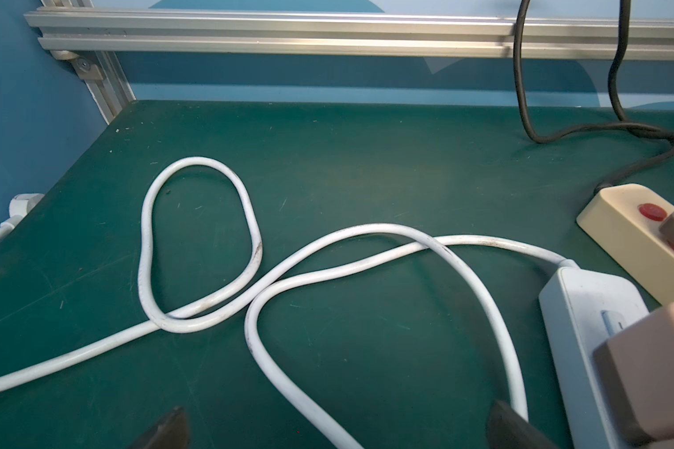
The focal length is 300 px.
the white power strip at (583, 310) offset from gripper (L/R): 0.134 m right.
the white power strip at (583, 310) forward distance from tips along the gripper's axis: 0.065 m.
